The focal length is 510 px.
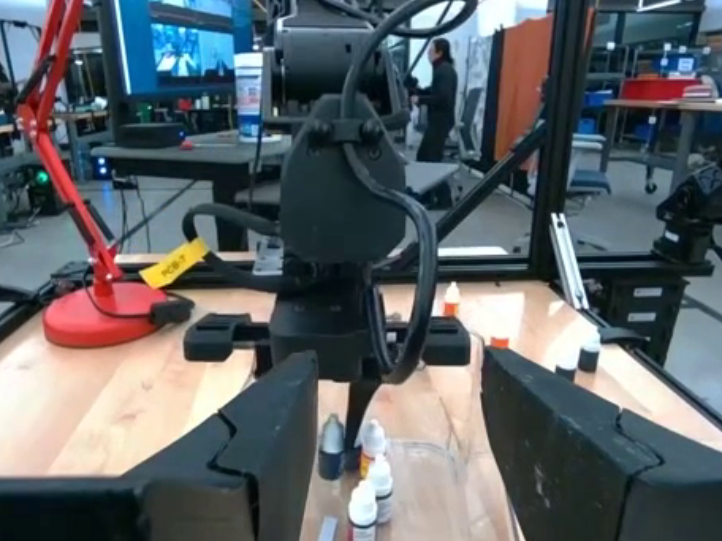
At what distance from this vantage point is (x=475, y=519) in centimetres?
35.4

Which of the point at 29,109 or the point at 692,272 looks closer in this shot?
the point at 29,109

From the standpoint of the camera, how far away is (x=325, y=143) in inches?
9.02

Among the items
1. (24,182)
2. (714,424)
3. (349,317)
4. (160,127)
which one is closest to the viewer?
(349,317)

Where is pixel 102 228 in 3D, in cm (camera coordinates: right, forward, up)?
(-32.5, 63.2, 5.2)

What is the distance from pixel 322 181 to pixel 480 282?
0.58 meters

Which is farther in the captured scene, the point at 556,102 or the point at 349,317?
the point at 556,102

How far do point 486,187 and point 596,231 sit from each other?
112.41 inches

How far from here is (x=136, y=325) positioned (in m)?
0.59

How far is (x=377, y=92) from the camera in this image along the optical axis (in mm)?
299

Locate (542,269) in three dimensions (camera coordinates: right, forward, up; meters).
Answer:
(0.271, 0.775, 0.001)

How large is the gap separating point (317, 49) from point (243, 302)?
0.45m

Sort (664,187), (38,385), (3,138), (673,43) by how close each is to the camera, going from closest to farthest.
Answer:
(38,385), (3,138), (664,187), (673,43)

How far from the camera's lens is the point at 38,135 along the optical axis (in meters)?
0.62

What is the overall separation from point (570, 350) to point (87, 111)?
523.0 centimetres

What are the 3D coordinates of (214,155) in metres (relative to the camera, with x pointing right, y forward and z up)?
(-0.323, 1.120, 0.252)

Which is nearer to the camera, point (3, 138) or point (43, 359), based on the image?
point (43, 359)

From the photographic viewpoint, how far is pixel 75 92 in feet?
15.40

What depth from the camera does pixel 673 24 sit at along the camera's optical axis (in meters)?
4.73

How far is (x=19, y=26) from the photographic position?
4566 mm

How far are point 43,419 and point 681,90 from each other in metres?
4.24

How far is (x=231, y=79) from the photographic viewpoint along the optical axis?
1479mm

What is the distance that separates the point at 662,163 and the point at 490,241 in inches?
59.86
